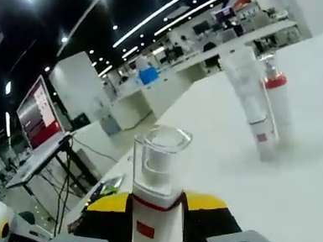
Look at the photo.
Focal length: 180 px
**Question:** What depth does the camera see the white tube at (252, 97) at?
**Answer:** From the lens, the white tube at (252, 97) is about 25.4 cm away.

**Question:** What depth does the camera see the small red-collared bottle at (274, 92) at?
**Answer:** From the lens, the small red-collared bottle at (274, 92) is about 22.9 cm away.

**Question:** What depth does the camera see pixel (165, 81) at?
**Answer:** From the lens, pixel (165, 81) is about 282.6 cm away.

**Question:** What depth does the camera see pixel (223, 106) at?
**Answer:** From the lens, pixel (223, 106) is about 57.7 cm away.

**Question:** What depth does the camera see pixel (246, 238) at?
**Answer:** From the lens, pixel (246, 238) is about 5.3 cm away.

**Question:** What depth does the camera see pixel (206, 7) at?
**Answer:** From the lens, pixel (206, 7) is about 482.9 cm away.

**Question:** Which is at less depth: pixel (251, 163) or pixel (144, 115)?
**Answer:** Of pixel (251, 163) and pixel (144, 115), the camera is closer to pixel (251, 163).

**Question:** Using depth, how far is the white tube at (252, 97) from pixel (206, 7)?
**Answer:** The distance of the white tube at (252, 97) from pixel (206, 7) is about 599.2 cm.

